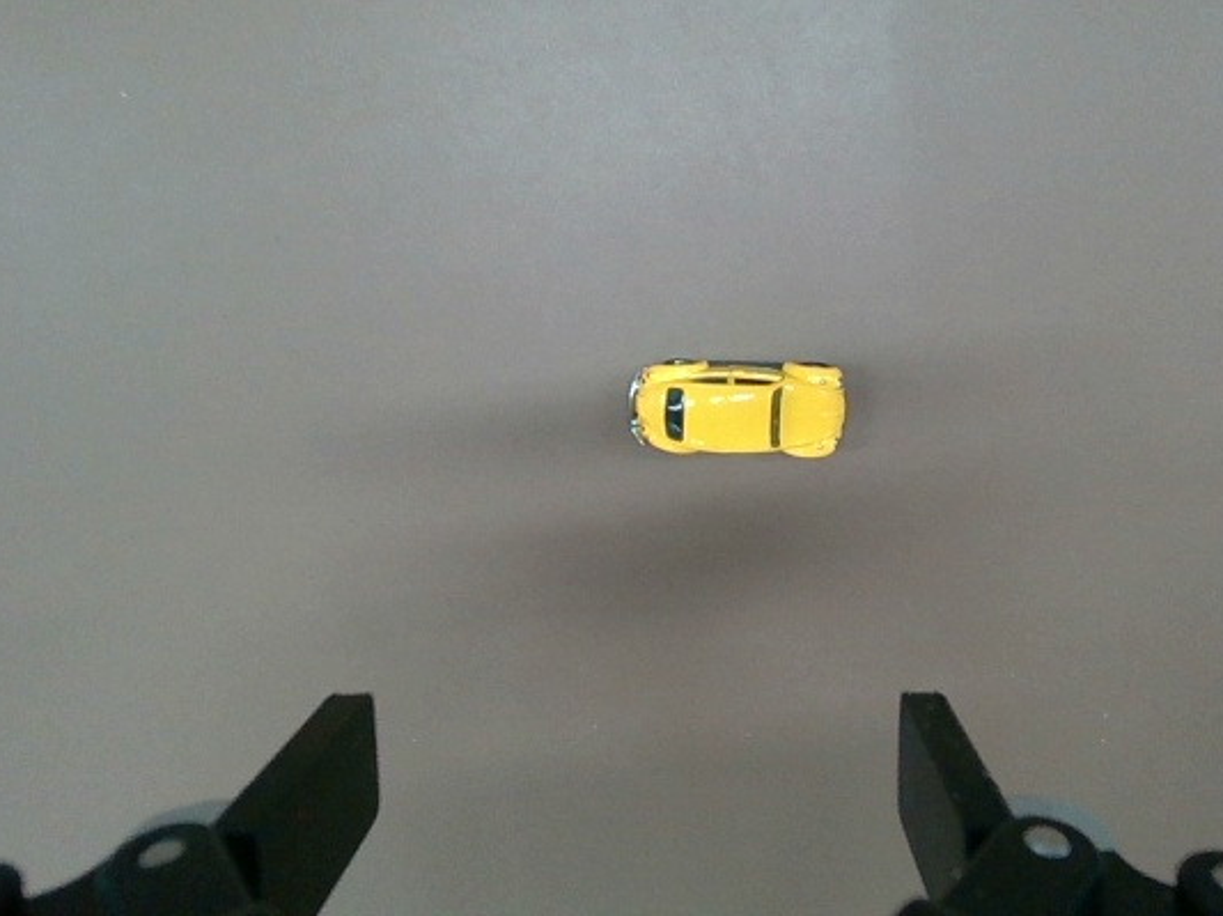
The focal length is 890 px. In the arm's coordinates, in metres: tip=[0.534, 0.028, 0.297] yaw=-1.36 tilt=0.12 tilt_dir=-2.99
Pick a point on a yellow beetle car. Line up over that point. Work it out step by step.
Yellow beetle car: pixel (684, 405)
Going straight down, the gripper lands at: (678, 384)
Gap right in the image ≈ 0.003 m
Gap up in the image ≈ -0.010 m
Image right, in the arm's axes = (cos(yaw), sin(yaw)) = (cos(-1.36), sin(-1.36)) = (0.209, -0.978)
Image up, in the arm's axes = (-sin(yaw), cos(yaw)) = (0.978, 0.209)
Move = gap right * image right + gap up * image up = 0.003 * (0.209, -0.978) + (-0.010) * (0.978, 0.209) = (-0.009, -0.005) m
Target = tip + move = (0.534, 0.028) + (-0.009, -0.005) = (0.525, 0.023) m
Distance to move = sqrt((-0.009)^2 + (-0.005)^2) = 0.010 m
Lined up before the move (within 0.02 m)? 0.010 < 0.02, so yes
